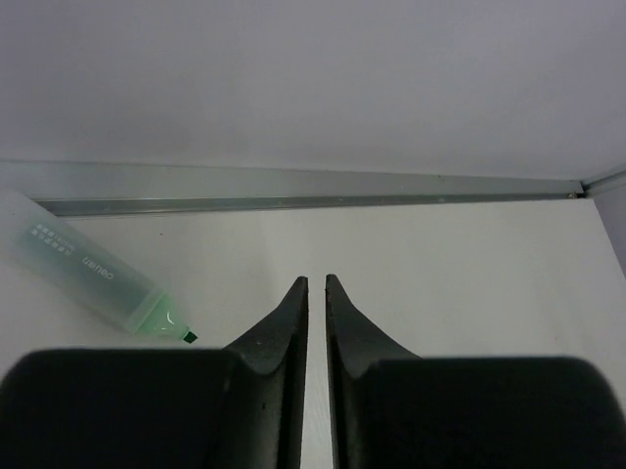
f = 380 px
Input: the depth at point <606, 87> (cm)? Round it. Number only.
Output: 28
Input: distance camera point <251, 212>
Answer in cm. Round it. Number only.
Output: 23
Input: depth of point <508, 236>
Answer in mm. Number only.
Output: 396
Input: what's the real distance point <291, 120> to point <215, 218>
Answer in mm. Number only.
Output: 70
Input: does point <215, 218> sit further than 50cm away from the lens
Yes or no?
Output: no
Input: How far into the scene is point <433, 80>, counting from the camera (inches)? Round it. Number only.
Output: 8
